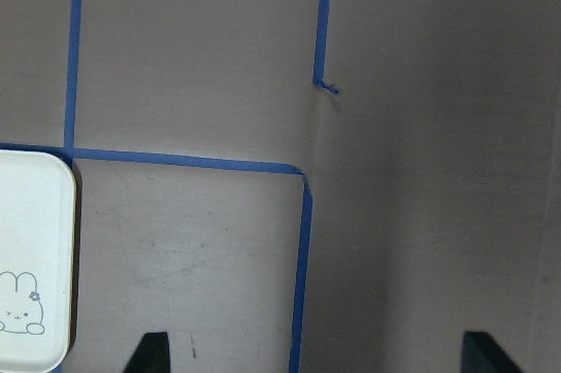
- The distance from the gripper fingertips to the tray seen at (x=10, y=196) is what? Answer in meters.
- It measures 0.42 meters.
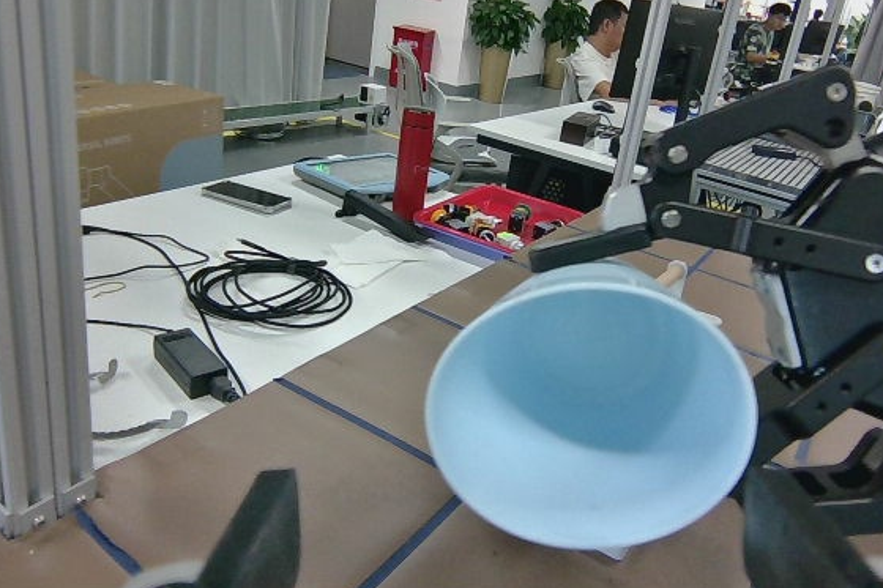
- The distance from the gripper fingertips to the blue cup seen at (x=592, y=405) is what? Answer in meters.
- It measures 0.08 meters.
